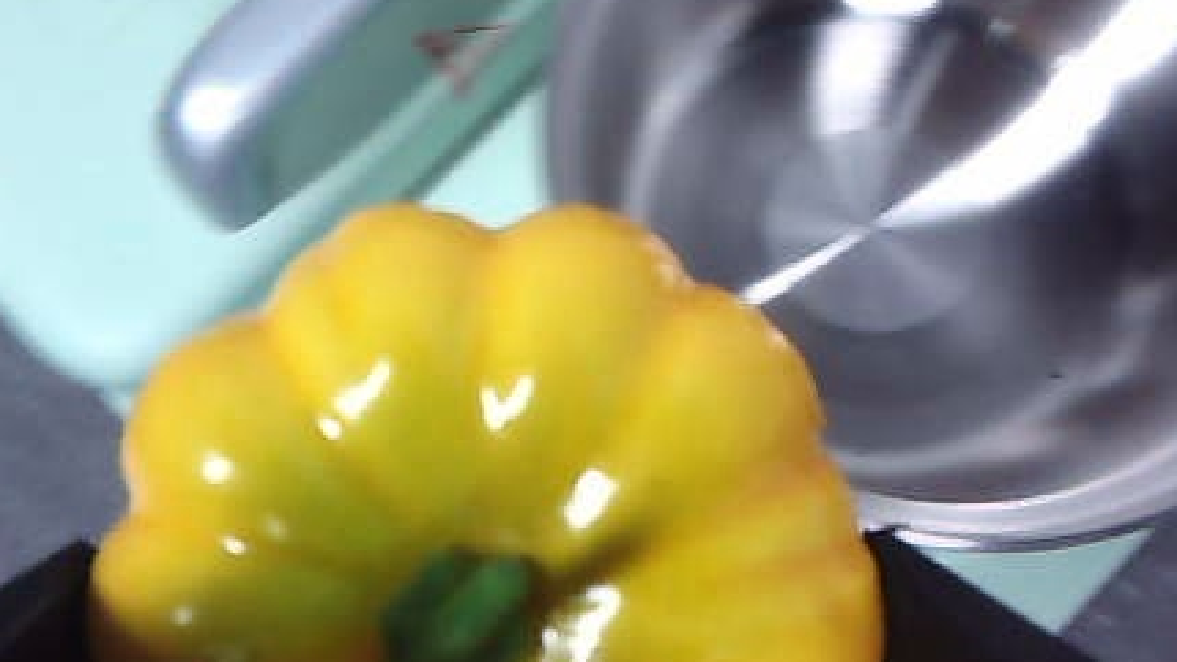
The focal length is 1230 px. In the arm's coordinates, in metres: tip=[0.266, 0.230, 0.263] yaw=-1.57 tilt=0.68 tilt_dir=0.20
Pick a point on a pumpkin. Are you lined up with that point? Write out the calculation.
Pumpkin: at (494, 573)
Where the gripper would land if lowered vertically: (485, 580)
Error right in the image ≈ 0.004 m
Error up in the image ≈ 0.000 m
Image right, in the arm's axes = (cos(yaw), sin(yaw)) = (cos(-1.57), sin(-1.57)) = (0.001, -1.000)
Image up, in the arm's axes = (-sin(yaw), cos(yaw)) = (1.000, 0.001)
Move = error right × image right + error up × image up = 0.004 × (0.001, -1.000) + 0.000 × (1.000, 0.001) = (0.000, -0.004) m
Goal = tip + move = (0.266, 0.230) + (0.000, -0.004) = (0.266, 0.226) m
Distance to move = √(0.000² + (-0.004)²) = 0.004 m
Lined up (within 0.02 m)? 0.004 < 0.02, so yes
